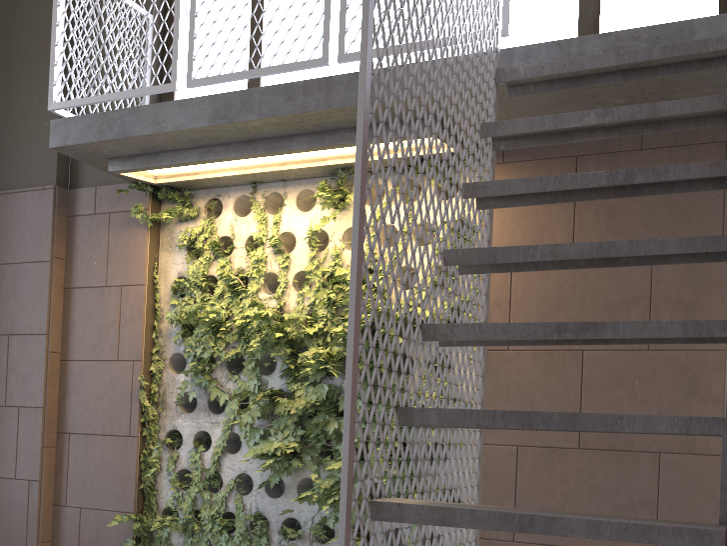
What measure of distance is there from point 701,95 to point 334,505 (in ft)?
9.30

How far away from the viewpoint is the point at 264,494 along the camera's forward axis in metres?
5.31

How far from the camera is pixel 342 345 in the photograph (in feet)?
16.6

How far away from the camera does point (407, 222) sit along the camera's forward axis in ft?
9.71

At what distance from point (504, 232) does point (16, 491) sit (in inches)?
146

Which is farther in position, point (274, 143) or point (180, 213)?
point (180, 213)

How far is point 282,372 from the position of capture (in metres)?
5.41

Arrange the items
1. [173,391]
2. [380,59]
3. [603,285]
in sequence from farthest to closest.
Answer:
[173,391] > [603,285] > [380,59]

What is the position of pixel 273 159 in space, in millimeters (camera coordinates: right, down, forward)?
(-524, -641, 5212)

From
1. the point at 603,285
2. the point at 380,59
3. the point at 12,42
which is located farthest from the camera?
the point at 12,42

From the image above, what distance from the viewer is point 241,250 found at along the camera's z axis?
569cm

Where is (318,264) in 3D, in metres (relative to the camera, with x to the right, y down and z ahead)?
(-0.28, -0.05, 5.44)

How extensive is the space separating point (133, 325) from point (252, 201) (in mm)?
1137

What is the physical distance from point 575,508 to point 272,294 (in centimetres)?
237

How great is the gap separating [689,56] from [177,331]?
349cm

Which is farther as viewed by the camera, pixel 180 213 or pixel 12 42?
pixel 12 42

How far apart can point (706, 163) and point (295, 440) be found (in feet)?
10.2

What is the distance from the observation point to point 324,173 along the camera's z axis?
5459 millimetres

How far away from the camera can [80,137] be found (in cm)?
508

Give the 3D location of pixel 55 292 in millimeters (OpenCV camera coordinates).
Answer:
(-2119, 131, 6011)

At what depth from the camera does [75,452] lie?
19.1 ft

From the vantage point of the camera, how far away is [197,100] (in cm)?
477

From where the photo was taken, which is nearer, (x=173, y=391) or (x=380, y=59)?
(x=380, y=59)
